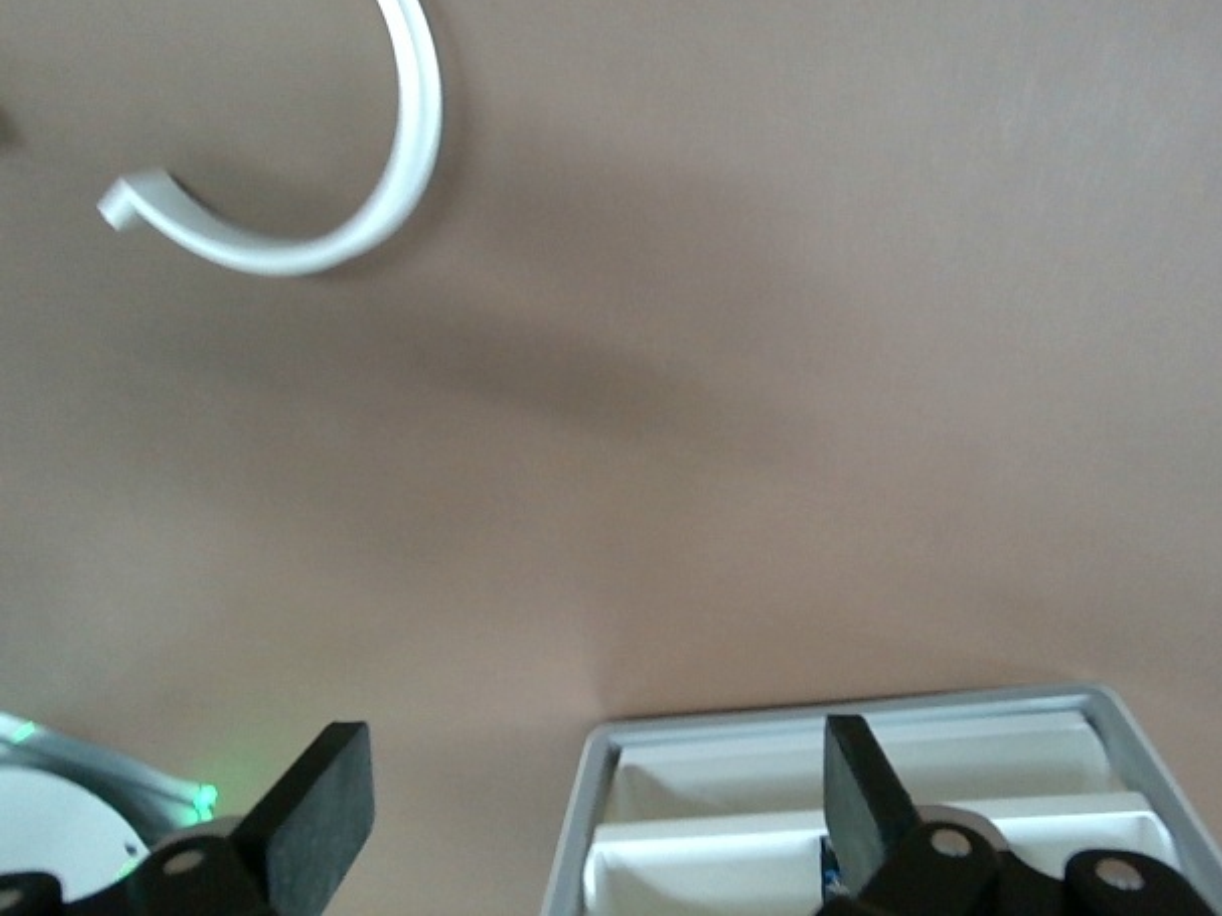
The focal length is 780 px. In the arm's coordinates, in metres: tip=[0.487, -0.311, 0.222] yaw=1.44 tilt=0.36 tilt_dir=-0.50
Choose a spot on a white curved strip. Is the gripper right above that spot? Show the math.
White curved strip: at (145, 196)
Going straight down, the gripper lands at: (691, 377)
Gap right in the image ≈ -0.244 m
Gap up in the image ≈ 0.085 m
Image right, in the arm's axes = (cos(yaw), sin(yaw)) = (cos(1.44), sin(1.44)) = (0.130, 0.991)
Image up, in the arm's axes = (-sin(yaw), cos(yaw)) = (-0.991, 0.130)
Move = gap right × image right + gap up × image up = -0.244 × (0.130, 0.991) + 0.085 × (-0.991, 0.130) = (-0.116, -0.231) m
Goal = tip + move = (0.487, -0.311) + (-0.116, -0.231) = (0.371, -0.542) m
Distance to move = √((-0.116)² + (-0.231)²) = 0.258 m
Lined up (within 0.02 m)? 0.258 ≥ 0.02, so no
